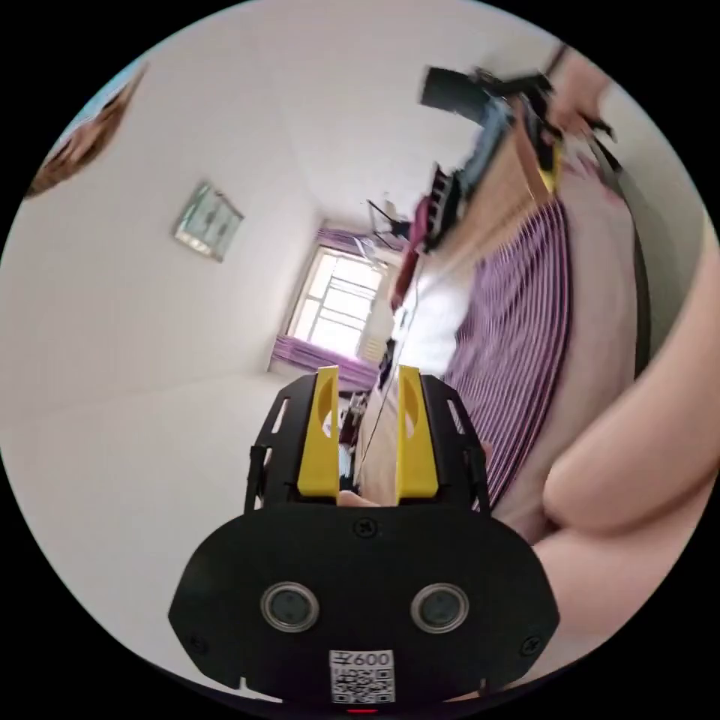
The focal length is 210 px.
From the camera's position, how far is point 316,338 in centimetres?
460.6

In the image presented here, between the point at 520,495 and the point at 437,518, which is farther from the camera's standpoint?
the point at 520,495

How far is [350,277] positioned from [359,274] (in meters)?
0.216

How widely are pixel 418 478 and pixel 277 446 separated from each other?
2.09 inches

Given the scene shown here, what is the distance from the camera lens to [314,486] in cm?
6.3

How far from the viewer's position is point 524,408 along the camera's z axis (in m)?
0.262

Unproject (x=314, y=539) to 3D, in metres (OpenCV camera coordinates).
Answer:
(-0.013, 0.044, 0.042)

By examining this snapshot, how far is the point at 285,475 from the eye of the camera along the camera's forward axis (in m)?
0.064

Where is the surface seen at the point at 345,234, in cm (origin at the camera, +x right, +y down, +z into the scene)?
(-41.5, -288.9, 407.4)

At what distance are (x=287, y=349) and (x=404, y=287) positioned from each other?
134.16 inches

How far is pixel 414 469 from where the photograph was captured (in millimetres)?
68

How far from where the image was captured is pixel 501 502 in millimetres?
243

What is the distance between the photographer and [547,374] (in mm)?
236

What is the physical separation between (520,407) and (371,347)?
163.69 inches

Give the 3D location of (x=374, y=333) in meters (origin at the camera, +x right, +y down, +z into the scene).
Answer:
(0.212, -0.709, 4.377)

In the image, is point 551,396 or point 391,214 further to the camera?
point 391,214

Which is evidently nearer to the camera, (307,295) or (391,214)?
(391,214)

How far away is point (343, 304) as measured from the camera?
452.4 cm

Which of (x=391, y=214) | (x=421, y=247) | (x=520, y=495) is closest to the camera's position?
(x=520, y=495)

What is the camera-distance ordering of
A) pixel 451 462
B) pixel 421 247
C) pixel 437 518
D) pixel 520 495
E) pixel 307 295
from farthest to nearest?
pixel 307 295, pixel 421 247, pixel 520 495, pixel 451 462, pixel 437 518

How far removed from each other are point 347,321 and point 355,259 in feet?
4.614

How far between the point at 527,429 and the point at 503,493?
10.5 cm

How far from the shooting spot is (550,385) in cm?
22.8
